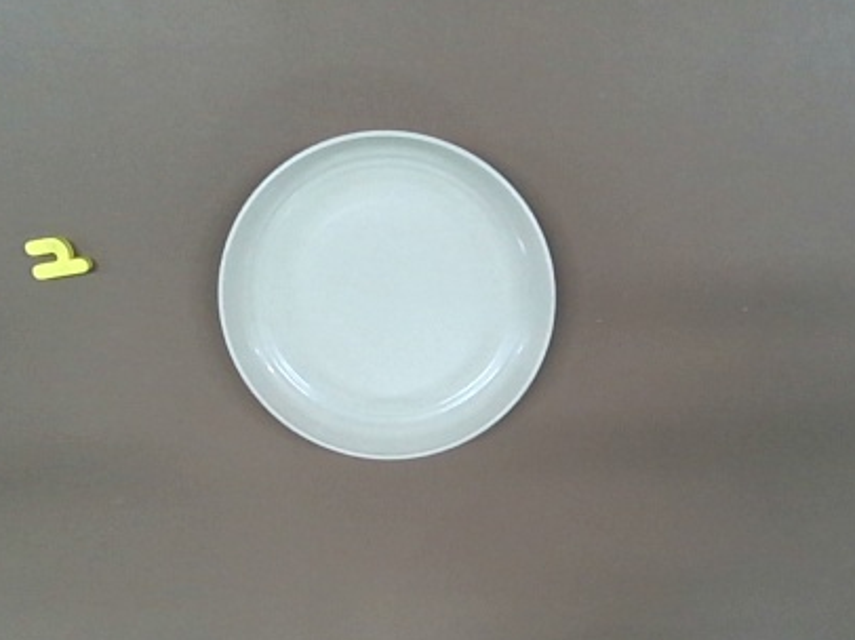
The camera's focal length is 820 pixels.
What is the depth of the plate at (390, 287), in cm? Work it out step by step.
Real size ≈ 19.8 cm
Edge pixels: (220, 294), (554, 294)
Apparent size = 554 − 220 = 334 px
Depth = focal length × real size / apparent size = 820 × 19.8 / 334 = 48.6 cm
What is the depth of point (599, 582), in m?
0.57
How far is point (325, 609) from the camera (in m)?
0.58
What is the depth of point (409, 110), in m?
0.47
